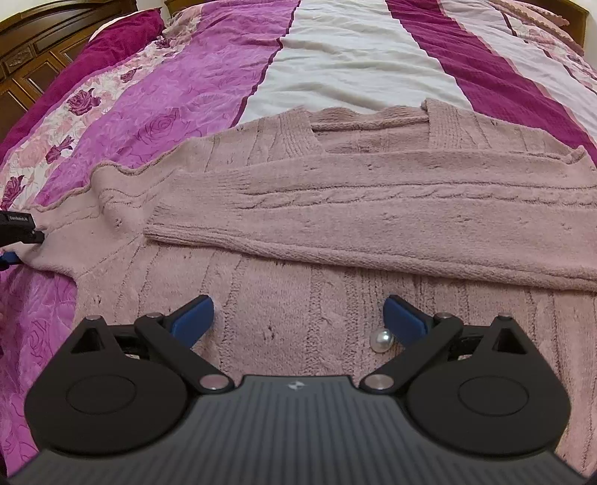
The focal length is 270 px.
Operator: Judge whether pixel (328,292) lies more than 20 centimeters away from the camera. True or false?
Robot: false
